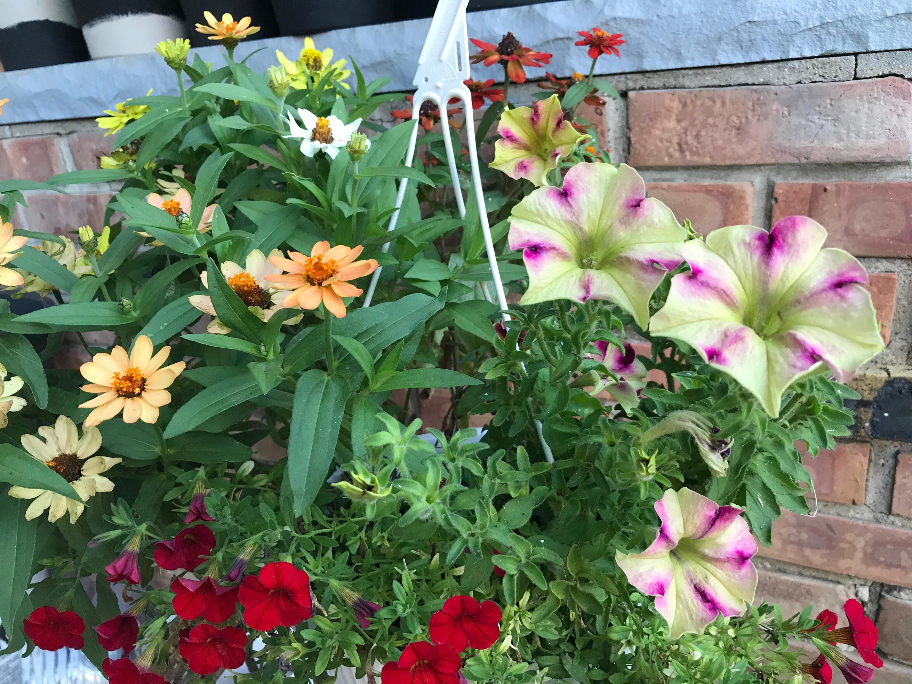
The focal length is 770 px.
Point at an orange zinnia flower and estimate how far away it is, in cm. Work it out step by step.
Pixel: (322, 276)
Opposite edges: (266, 279), (376, 268)
Size in the image = sqrt((376 - 266)**2 + (279 - 268)**2) = 111 px
Physical size ~ 4.1 cm
Depth = focal length * physical size / size in the image = 770 * 4.1 / 111 = 28.4 cm
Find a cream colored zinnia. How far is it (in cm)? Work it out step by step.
Pixel: (68, 466)
Opposite edges: (47, 519), (84, 426)
Size in the image = sqrt((84 - 47)**2 + (519 - 426)**2) = 100 px
Physical size ~ 4.6 cm
Depth = focal length * physical size / size in the image = 770 * 4.6 / 100 = 35.4 cm
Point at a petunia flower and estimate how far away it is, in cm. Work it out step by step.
Pixel: (771, 307)
Opposite edges: (671, 291), (877, 325)
Size in the image = sqrt((877 - 671)**2 + (325 - 291)**2) = 209 px
Physical size ~ 6.6 cm
Depth = focal length * physical size / size in the image = 770 * 6.6 / 209 = 24.3 cm
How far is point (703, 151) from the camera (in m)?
0.506
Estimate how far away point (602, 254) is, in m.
0.286
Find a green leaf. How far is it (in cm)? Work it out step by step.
Pixel: (314, 432)
Opposite edges: (299, 514), (325, 374)
Size in the image = sqrt((325 - 299)**2 + (514 - 374)**2) = 142 px
Physical size ~ 5.7 cm
Depth = focal length * physical size / size in the image = 770 * 5.7 / 142 = 30.9 cm
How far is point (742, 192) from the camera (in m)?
0.502
